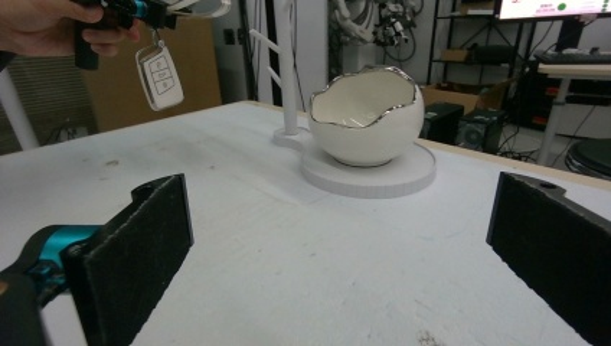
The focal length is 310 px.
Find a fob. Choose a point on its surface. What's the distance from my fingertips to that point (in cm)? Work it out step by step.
Where the fingertips would meet: at (329, 190), depth ~ 11.2 cm
Fob: at (157, 74), depth ~ 31.9 cm
Forward = object depth - fingertip depth = 31.9 - 11.2 = 20.7 cm
Right of the fingertips ~ -16.0 cm
Down from the fingertips ~ -10.7 cm
Distance = sqrt(forward**2 + right**2 + down**2) = sqrt(20.7**2 + (-16.0)**2 + (-10.7)**2) = 28.3 cm
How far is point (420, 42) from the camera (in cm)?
281.5
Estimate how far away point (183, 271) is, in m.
0.243
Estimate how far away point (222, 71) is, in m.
2.303
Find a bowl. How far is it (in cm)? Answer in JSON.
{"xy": [358, 97], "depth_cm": 40.9}
